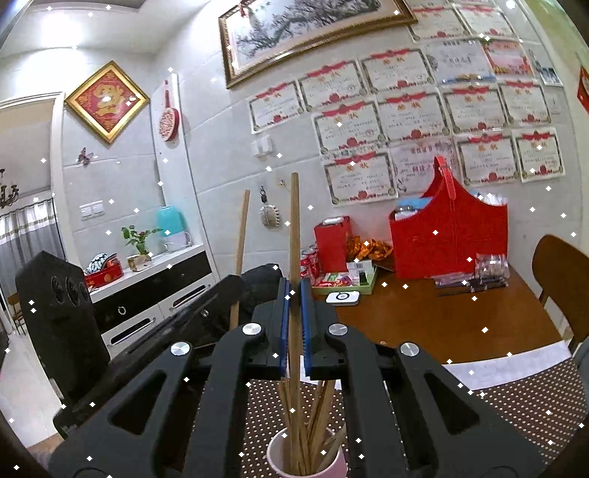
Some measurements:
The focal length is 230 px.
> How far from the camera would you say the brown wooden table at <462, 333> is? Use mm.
about 371 millimeters
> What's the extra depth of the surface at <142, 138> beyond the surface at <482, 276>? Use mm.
about 761 millimeters
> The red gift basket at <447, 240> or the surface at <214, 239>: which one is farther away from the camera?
the surface at <214, 239>
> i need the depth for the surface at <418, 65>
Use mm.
about 591 millimeters
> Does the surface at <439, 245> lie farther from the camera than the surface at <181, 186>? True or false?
false
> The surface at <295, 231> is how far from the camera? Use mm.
about 155 millimeters
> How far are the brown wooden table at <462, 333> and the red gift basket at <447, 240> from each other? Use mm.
about 309 millimeters
